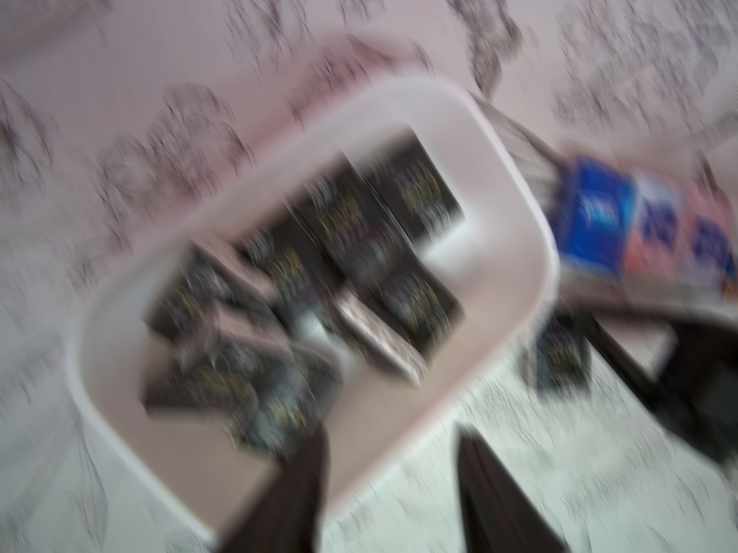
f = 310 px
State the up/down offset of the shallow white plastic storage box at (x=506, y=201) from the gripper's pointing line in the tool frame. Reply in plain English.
Offset is 37 mm up.
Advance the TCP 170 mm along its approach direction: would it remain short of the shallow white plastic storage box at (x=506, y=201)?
No.
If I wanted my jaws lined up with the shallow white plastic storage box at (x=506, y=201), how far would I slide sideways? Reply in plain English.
71 mm to the right or so.
